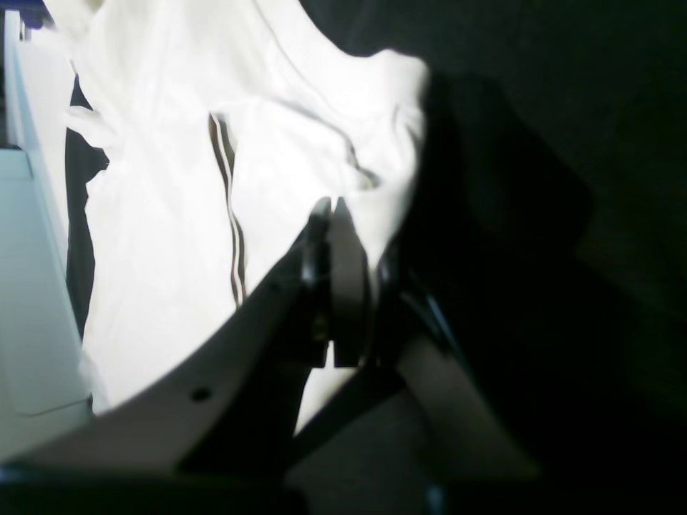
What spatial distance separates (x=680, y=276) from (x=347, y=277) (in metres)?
0.077

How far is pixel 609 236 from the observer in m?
0.096

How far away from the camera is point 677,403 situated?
8.9cm

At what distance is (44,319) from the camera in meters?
0.742

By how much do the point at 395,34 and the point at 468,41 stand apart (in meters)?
0.031

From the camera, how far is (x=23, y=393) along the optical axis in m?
0.663

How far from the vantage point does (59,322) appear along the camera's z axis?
752mm

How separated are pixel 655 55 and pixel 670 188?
30mm

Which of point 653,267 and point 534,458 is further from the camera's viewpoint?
point 653,267

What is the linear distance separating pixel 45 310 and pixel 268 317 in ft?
2.844

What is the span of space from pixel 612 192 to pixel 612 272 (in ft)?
0.066

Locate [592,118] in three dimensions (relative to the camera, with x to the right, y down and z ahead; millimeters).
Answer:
(62, -35, 95)

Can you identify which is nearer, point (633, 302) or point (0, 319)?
point (633, 302)

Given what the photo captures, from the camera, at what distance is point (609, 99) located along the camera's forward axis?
92 mm

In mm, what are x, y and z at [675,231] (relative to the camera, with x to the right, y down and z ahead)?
(76, -6, 86)

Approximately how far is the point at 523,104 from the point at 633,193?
0.122ft

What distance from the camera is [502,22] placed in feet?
0.358

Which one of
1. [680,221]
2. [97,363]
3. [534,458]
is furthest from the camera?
[97,363]

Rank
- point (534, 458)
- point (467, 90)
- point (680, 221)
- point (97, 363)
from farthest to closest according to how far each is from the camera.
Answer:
point (97, 363) → point (467, 90) → point (680, 221) → point (534, 458)

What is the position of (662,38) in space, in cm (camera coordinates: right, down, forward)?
(7.1, -4.9, 8.3)

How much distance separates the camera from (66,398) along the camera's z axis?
691 mm

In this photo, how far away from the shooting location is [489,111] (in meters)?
0.115
